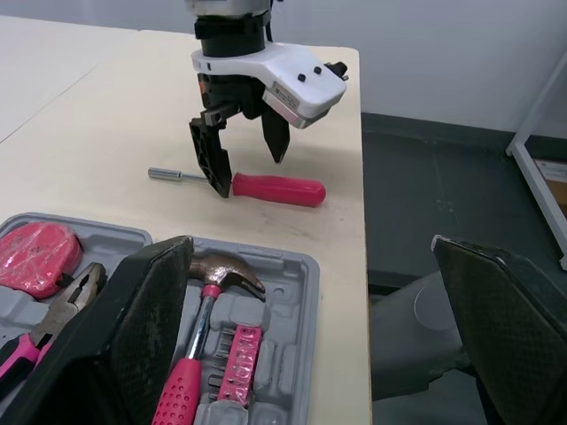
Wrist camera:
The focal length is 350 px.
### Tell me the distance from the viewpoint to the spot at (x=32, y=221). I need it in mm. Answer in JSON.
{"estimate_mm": 275}

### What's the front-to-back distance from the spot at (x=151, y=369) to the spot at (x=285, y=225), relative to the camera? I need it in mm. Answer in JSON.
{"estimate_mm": 248}

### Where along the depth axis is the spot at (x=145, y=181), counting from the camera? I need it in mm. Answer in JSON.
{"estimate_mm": 346}

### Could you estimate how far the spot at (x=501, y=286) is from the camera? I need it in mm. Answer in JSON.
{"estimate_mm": 71}

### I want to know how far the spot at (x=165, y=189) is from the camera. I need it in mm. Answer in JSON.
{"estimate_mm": 340}

